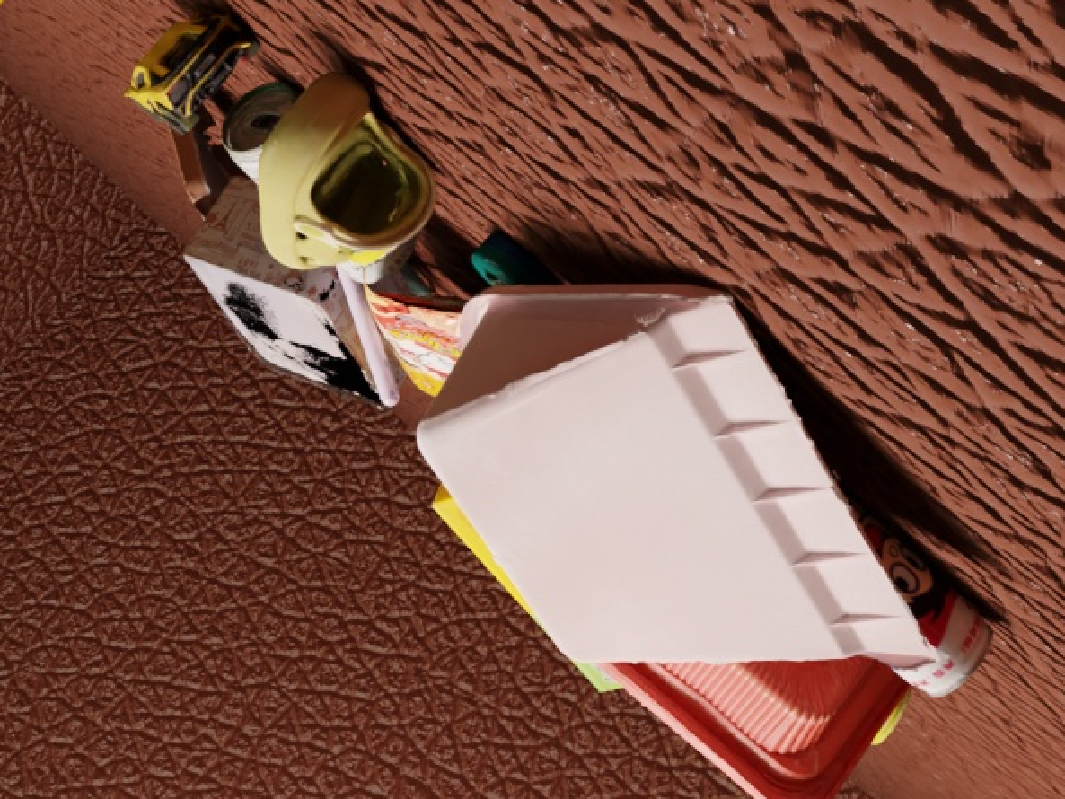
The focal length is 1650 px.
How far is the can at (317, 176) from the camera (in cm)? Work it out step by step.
Edges: (333, 73), (333, 266)
Physical size: about 12.3 cm
Size in pixels = 266 - 73 = 193 px
Distance = focal length * physical size / size in pixels = 1650 * 12.3 / 193 = 105.2 cm
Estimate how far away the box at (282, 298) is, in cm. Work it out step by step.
Edges: (261, 86), (388, 408)
Physical size: about 26.6 cm
Size in pixels = sqrt((388 - 261)^2 + (408 - 86)^2) = 346 px
Distance = focal length * physical size / size in pixels = 1650 * 26.6 / 346 = 126.8 cm
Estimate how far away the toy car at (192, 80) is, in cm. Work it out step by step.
Edges: (232, 13), (157, 119)
Physical size: about 7.9 cm
Size in pixels = sqrt((232 - 157)^2 + (119 - 13)^2) = 130 px
Distance = focal length * physical size / size in pixels = 1650 * 7.9 / 130 = 100.3 cm
